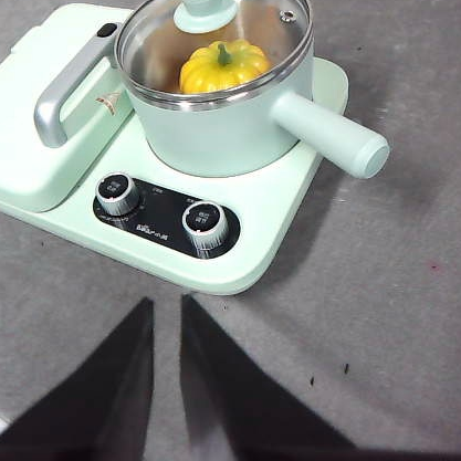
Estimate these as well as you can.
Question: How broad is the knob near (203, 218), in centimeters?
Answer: 3.1 cm

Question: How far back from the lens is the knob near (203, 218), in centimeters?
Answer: 37.7 cm

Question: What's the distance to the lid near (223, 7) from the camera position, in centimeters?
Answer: 36.8 cm

